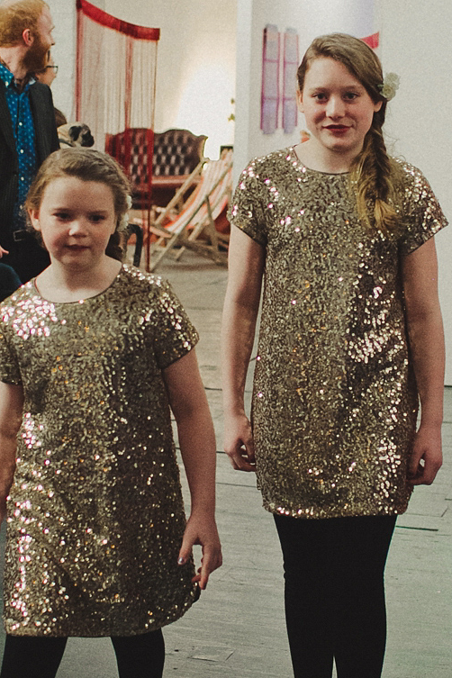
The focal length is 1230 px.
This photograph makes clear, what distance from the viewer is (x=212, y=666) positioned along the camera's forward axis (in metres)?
3.14

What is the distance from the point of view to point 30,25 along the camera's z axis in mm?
4358

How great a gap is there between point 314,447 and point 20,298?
2.02 feet

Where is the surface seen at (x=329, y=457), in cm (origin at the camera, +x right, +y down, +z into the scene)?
(20, 22, 234)

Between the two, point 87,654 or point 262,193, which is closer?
point 262,193

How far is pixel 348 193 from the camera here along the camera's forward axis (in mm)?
2356

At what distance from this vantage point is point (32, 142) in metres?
4.52

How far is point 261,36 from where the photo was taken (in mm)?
10212

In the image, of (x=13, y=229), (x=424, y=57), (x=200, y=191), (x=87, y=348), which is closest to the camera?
(x=87, y=348)

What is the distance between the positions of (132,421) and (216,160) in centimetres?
1024

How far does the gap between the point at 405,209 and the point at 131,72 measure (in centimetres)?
652

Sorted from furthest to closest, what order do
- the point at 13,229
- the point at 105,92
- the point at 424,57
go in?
1. the point at 105,92
2. the point at 424,57
3. the point at 13,229

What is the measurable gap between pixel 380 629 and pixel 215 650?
0.91 meters

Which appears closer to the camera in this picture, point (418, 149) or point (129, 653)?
point (129, 653)

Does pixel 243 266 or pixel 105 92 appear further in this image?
pixel 105 92

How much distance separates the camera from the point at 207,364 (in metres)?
7.04

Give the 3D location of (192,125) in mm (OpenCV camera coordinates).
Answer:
(-415, -2634, 15117)

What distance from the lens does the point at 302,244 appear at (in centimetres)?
237

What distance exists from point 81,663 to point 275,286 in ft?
4.20

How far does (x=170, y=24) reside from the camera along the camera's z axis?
1511 centimetres

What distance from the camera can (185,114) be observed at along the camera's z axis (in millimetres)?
15153

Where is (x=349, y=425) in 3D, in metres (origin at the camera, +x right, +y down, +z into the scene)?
(0.24, 0.16, 2.34)

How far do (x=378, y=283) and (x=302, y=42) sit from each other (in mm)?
9534
